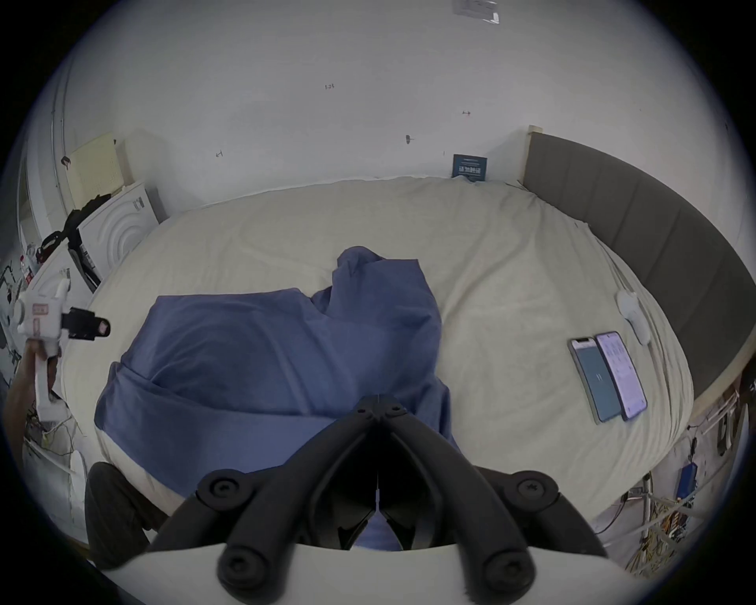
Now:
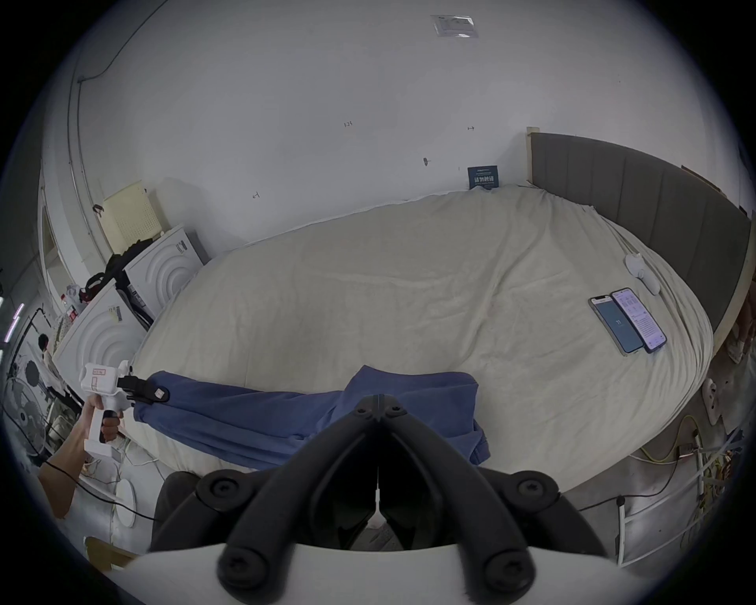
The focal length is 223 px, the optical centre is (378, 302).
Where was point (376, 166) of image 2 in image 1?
[352, 136]
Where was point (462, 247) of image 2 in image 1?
[423, 243]
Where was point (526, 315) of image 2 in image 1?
[485, 352]
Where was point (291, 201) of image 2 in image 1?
[255, 163]
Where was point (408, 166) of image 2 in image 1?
[387, 142]
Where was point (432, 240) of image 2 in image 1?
[389, 227]
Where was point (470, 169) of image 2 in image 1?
[456, 156]
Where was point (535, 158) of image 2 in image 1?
[531, 159]
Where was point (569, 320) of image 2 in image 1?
[539, 367]
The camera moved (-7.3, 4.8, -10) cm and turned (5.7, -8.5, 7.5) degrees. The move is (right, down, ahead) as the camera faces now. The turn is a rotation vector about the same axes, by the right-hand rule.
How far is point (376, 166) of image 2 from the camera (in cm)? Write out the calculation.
Same point in image 1: (352, 136)
Lens distortion: too large to triangulate
Depth by eye ~ 101.6 cm
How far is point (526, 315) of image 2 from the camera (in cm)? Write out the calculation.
Same point in image 1: (485, 352)
Lens distortion: too large to triangulate
Depth by eye ~ 34.2 cm
